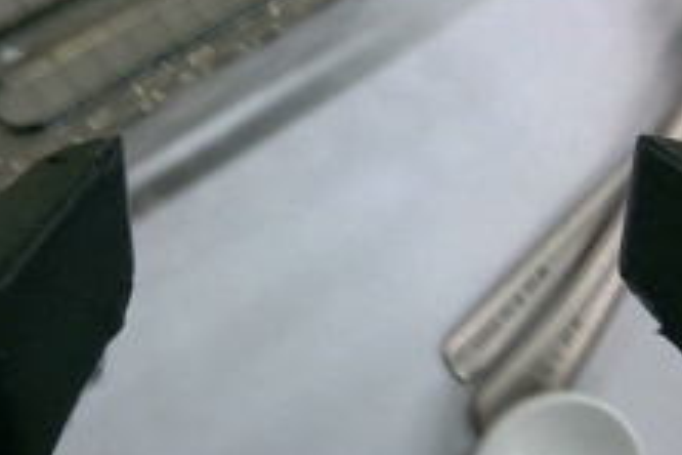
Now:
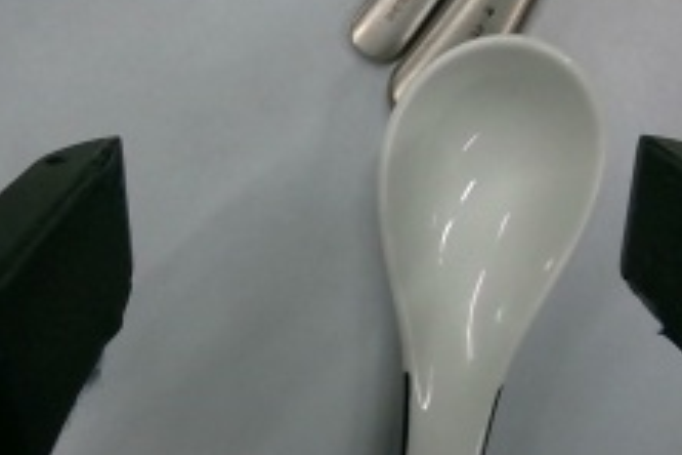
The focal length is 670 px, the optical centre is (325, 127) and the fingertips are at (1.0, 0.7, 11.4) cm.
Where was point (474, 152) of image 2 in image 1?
out of view
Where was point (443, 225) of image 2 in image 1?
out of view
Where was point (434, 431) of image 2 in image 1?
out of view
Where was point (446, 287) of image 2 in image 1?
out of view
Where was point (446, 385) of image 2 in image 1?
out of view
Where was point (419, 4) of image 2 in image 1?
[502, 338]
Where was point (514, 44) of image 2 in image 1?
[577, 401]
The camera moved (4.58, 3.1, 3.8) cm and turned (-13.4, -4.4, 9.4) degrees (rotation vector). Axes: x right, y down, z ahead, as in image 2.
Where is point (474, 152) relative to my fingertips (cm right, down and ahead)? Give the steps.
In image 1: out of view, so can't triangulate
Estimated depth ≈ 13.1 cm
Right of the camera = (x − centre x) × depth / focal length = (474 − 325) × 13.1 / 670 = 2.9 cm
Down from the camera = (y − centre y) × depth / focal length = (152 − 127) × 13.1 / 670 = 0.5 cm
From the fingertips = (right, down, depth) − fingertips = (2.9, 0.5, 13.1) − (1.0, 0.7, 11.4) = (1.9, -0.2, 1.7) cm
Is that point where the fingertips would close? no
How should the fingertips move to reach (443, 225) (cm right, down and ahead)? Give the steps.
In image 1: out of view, so can't triangulate
Estimated depth ≈ 13.2 cm
Right of the camera = (x − centre x) × depth / focal length = (443 − 325) × 13.2 / 670 = 2.3 cm
Down from the camera = (y − centre y) × depth / focal length = (225 − 127) × 13.2 / 670 = 1.9 cm
From the fingertips = (right, down, depth) − fingertips = (2.3, 1.9, 13.2) − (1.0, 0.7, 11.4) = (1.3, 1.2, 1.8) cm
Is that point where the fingertips would close? maybe
